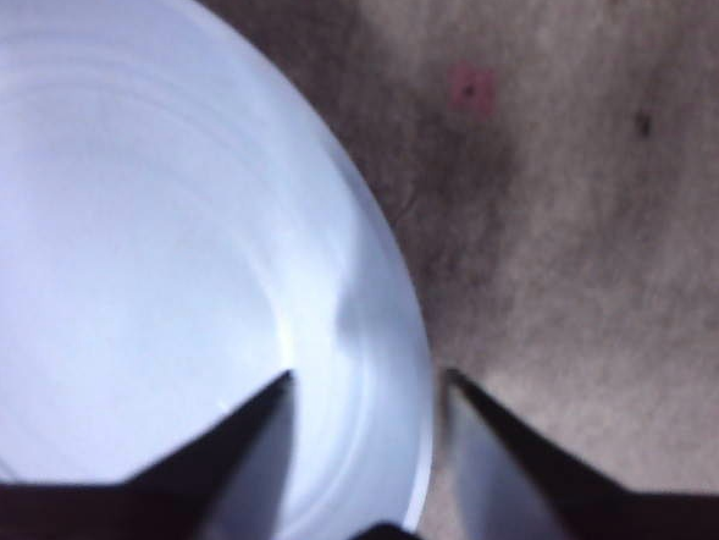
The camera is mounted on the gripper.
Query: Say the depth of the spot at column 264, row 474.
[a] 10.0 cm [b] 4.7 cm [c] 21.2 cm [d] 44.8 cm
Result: [a] 10.0 cm
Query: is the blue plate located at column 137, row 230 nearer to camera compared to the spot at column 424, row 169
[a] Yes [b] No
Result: [b] No
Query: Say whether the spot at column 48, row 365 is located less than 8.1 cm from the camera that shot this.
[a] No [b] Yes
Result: [a] No
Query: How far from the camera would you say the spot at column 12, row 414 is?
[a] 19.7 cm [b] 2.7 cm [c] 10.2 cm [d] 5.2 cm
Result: [a] 19.7 cm
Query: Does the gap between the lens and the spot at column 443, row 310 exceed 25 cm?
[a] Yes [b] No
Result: [b] No
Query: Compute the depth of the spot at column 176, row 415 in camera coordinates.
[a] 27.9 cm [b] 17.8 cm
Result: [b] 17.8 cm
